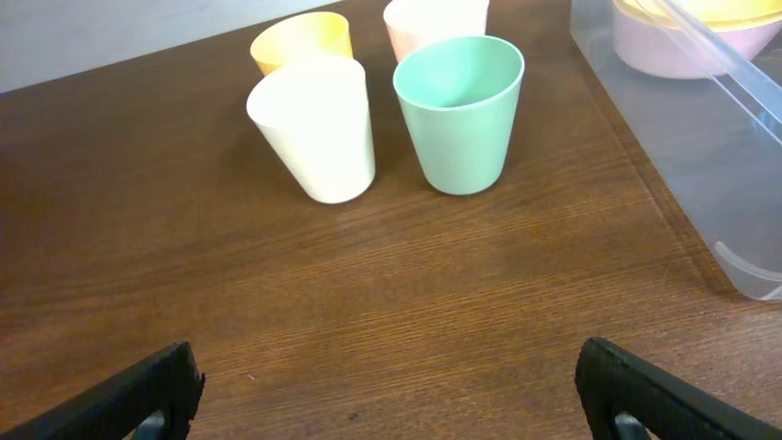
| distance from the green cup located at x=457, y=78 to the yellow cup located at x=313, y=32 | 5.3 inches |
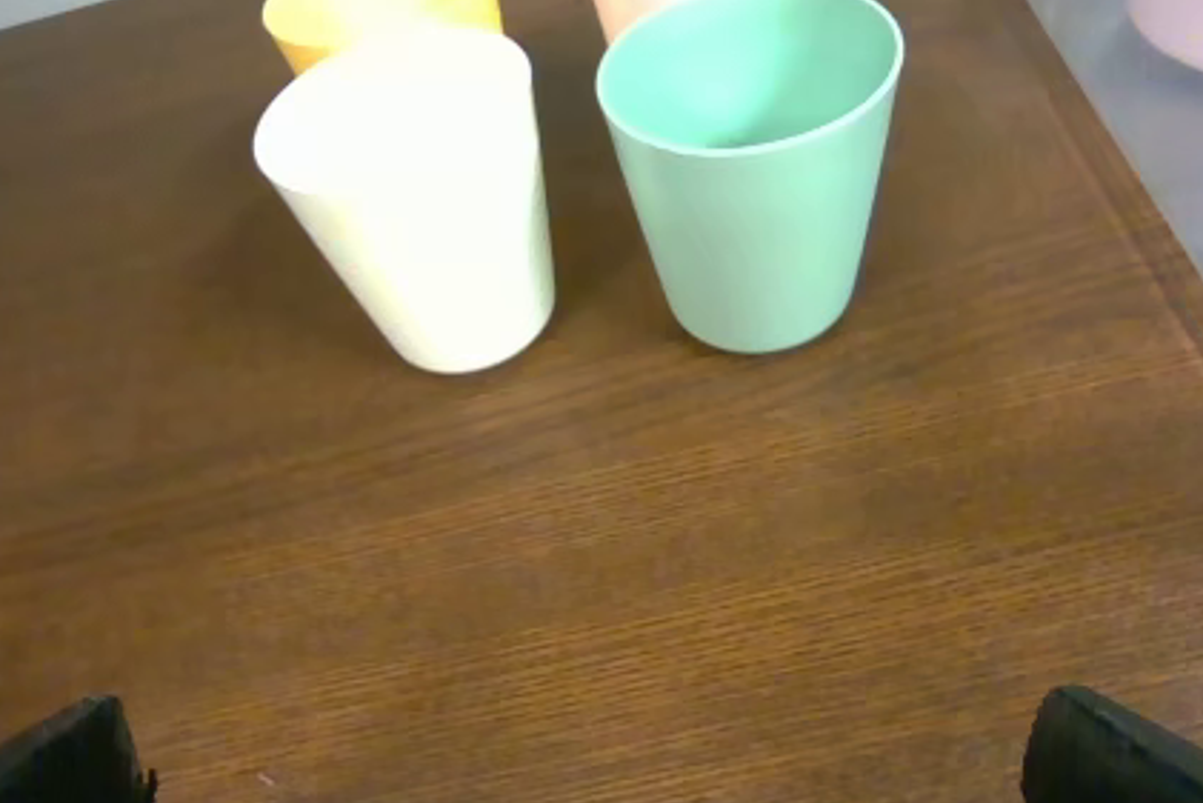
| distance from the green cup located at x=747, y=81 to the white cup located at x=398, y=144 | 4.2 inches |
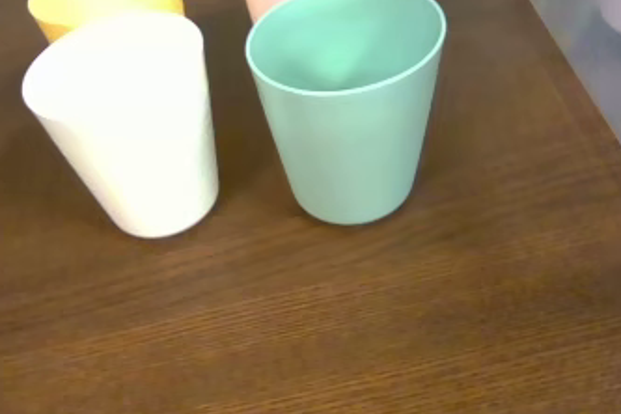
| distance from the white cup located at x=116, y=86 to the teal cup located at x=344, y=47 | 4.2 inches |
